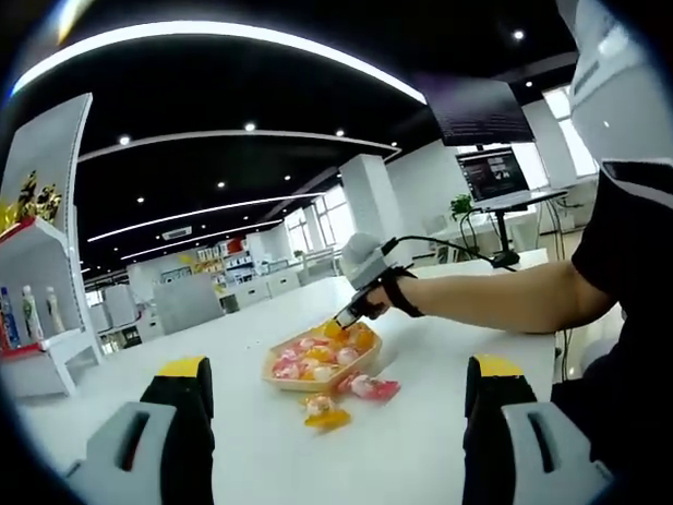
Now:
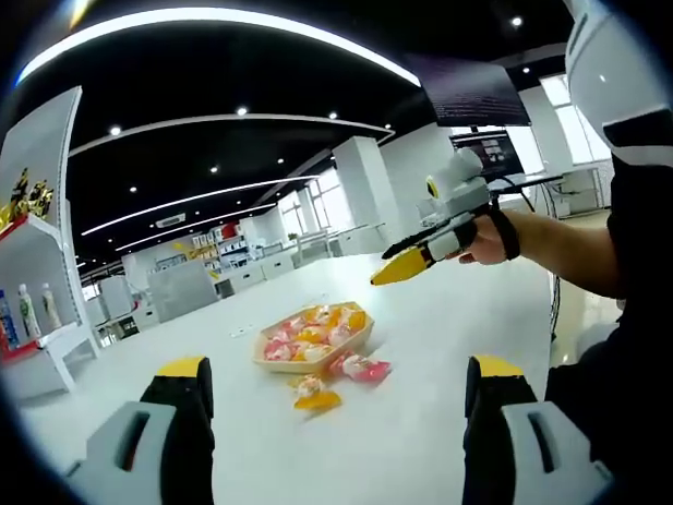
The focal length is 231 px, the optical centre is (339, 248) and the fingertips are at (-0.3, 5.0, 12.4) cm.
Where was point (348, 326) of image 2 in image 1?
[356, 346]
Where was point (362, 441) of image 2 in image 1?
[371, 457]
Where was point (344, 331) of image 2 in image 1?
[352, 350]
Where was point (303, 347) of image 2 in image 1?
[312, 366]
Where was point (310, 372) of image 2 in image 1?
[320, 390]
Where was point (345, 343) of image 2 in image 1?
[354, 362]
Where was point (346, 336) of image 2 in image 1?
[354, 356]
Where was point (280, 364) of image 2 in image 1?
[289, 383]
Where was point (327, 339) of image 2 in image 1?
[336, 359]
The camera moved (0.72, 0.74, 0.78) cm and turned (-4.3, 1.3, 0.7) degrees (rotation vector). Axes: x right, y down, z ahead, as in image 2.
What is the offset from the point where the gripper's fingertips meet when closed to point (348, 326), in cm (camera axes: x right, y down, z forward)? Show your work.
Same point in image 1: (356, 346)
Lens distortion: small
With the camera's turn undone = (356, 346) rotated by (4.3, -1.3, -0.7) degrees = (351, 326)
Shift in x = 351 - 348 = 3 px, too small to triangulate
Depth by eye ≈ 34.5 cm
Right of the camera ≈ 1.5 cm
Down from the camera ≈ 12.1 cm
Offset = (right, down, depth) - fingertips = (1.5, 12.1, 34.5) - (-0.3, 5.0, 12.4) = (1.8, 7.1, 22.1) cm
Would the fingertips close on that exact spot? no
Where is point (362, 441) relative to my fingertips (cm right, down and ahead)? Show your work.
Same point in image 1: (371, 457)
Lens distortion: too large to triangulate
Depth by eye ≈ 15.3 cm
Right of the camera ≈ 2.1 cm
Down from the camera ≈ 17.3 cm
Offset = (right, down, depth) - fingertips = (2.1, 17.3, 15.3) - (-0.3, 5.0, 12.4) = (2.4, 12.3, 2.9) cm
Would the fingertips close on that exact spot? no
